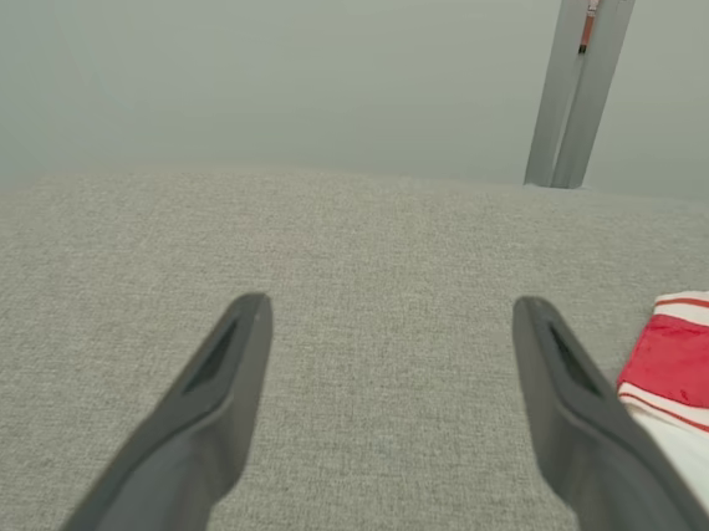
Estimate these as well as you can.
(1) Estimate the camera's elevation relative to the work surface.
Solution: About 7.5 inches
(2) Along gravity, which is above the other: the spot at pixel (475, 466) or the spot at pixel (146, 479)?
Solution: The spot at pixel (146, 479)
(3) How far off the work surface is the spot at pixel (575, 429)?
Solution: About 5.1 inches
